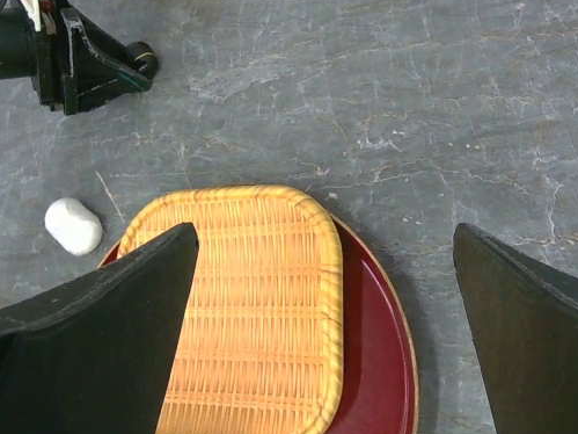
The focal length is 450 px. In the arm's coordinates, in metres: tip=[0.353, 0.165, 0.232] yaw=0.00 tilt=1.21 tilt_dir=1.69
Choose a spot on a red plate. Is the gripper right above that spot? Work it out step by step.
Red plate: at (377, 413)
Spot straight below the gripper: (407, 285)
Offset right in the picture ≈ -0.025 m
Offset up in the picture ≈ -0.089 m
Picture right, in the arm's axes = (cos(yaw), sin(yaw)) = (cos(0.00), sin(0.00)) = (1.000, 0.000)
Picture up, in the arm's axes = (-sin(yaw), cos(yaw)) = (0.000, 1.000)
Move = offset right * picture right + offset up * picture up = -0.025 * (1.000, 0.000) + (-0.089) * (0.000, 1.000) = (-0.025, -0.089) m
Target = tip + move = (0.353, 0.165) + (-0.025, -0.089) = (0.328, 0.076) m
Length of the move = sqrt((-0.025)^2 + (-0.089)^2) = 0.092 m
Lined up (within 0.02 m)? 0.092 >= 0.02, so no
